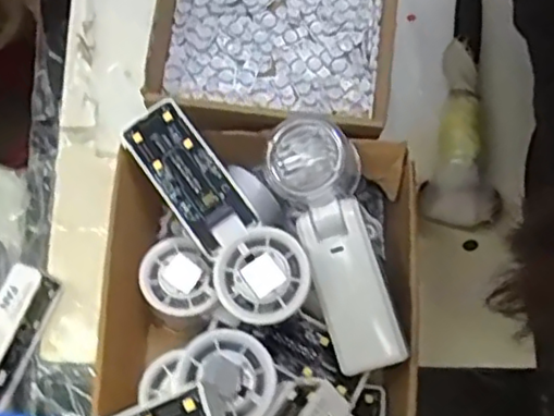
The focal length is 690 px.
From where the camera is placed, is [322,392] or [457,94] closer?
[322,392]

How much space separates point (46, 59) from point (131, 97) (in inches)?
3.31

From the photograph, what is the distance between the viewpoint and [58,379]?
1.662ft

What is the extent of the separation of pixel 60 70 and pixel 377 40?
0.264 meters

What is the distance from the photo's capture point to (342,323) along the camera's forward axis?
43.8 centimetres

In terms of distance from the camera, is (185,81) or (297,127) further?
(185,81)

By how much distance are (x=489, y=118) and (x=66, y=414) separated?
0.394 metres

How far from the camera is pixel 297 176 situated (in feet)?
1.475

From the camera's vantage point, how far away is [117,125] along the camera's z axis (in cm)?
55.7

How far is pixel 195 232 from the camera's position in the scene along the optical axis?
0.449 meters

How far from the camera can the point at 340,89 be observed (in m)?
0.556

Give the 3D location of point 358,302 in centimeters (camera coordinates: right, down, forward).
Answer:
(5.2, 6.0, 44.1)

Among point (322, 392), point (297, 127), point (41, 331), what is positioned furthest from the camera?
point (41, 331)

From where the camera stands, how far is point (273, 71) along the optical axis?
562 mm

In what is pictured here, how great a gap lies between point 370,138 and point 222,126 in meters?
0.107

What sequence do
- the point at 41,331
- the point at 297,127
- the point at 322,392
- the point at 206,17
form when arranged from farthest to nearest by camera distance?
1. the point at 206,17
2. the point at 41,331
3. the point at 297,127
4. the point at 322,392

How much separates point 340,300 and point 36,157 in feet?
0.896

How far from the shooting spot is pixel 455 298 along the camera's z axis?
541 mm

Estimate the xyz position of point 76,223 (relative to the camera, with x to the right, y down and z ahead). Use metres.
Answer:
(-0.156, 0.012, 0.533)

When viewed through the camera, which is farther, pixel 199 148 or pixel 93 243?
pixel 93 243

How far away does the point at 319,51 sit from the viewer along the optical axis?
568 millimetres

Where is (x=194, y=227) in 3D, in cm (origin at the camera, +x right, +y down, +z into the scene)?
(-5.4, 1.2, 44.9)

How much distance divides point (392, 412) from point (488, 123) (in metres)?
0.235
